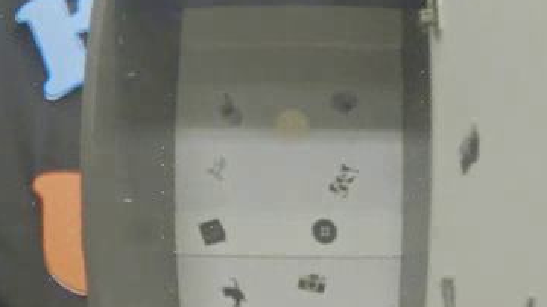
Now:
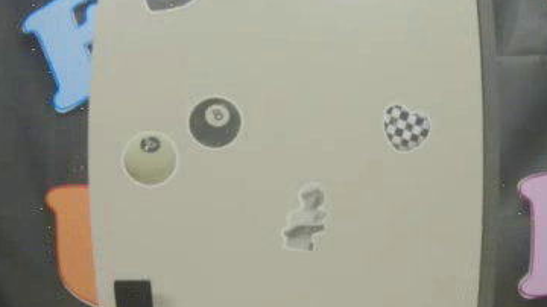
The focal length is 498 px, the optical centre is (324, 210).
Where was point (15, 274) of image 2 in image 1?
[9, 272]
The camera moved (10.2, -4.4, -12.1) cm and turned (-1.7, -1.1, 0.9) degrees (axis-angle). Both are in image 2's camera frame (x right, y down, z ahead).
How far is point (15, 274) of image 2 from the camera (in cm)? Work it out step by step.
In image 1: (9, 272)
Lens distortion: too large to triangulate
Depth ≈ 100.9 cm
